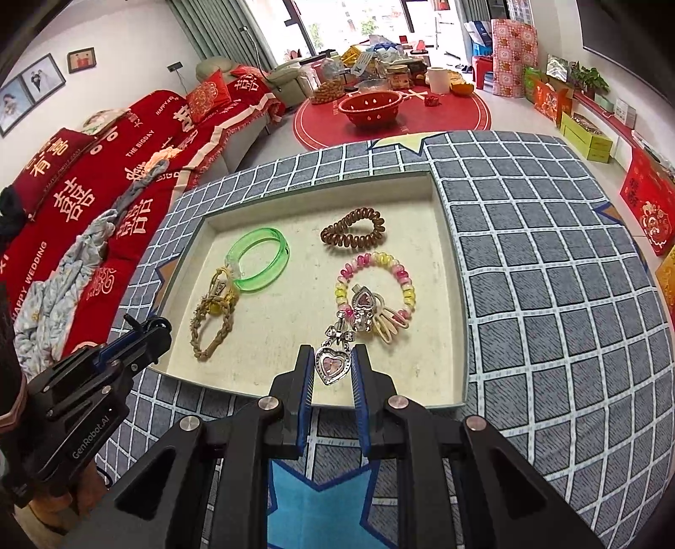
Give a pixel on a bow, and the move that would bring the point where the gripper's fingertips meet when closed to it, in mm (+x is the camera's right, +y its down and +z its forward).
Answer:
(333,361), offset (0, 0, -2)

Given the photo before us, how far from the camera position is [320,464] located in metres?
0.154

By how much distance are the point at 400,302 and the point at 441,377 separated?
67 millimetres

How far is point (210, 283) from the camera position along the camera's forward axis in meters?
0.287

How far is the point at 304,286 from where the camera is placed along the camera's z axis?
236 millimetres

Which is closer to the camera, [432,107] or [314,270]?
[314,270]

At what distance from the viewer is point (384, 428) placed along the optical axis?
0.227 feet

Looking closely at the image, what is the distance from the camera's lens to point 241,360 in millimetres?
215

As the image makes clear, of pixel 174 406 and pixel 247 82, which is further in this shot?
pixel 247 82

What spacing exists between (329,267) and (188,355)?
17.5 cm

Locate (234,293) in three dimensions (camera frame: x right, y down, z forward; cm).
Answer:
(-9.7, 0.5, 25.0)

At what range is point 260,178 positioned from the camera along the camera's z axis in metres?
0.393

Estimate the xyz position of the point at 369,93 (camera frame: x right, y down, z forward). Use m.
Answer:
(0.118, -0.593, 0.619)

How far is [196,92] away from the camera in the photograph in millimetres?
1454

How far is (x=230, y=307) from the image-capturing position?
245mm

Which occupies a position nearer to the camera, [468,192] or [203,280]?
[468,192]

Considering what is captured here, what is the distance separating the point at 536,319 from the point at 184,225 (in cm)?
50.4

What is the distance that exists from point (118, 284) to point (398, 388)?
0.953 meters
